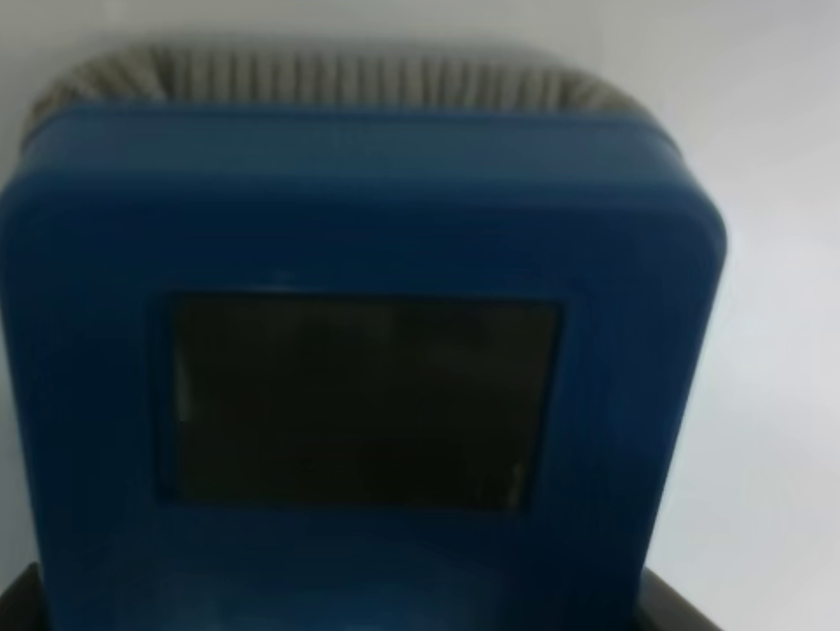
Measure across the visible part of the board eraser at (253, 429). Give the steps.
True size ≈ 5.4 cm
Opposite edges: (21, 429), (676, 429)
Size in pixels = 676 - 21 = 655 px
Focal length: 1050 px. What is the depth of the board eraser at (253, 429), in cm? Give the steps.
Depth = focal length × true size / size in pixels = 1050 × 5.4 / 655 = 8.7 cm
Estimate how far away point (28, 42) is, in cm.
9.3
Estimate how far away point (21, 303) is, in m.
0.081
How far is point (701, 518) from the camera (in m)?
0.123
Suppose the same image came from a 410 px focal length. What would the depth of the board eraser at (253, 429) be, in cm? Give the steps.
Depth = focal length × true size / size in pixels = 410 × 5.4 / 655 = 3.4 cm
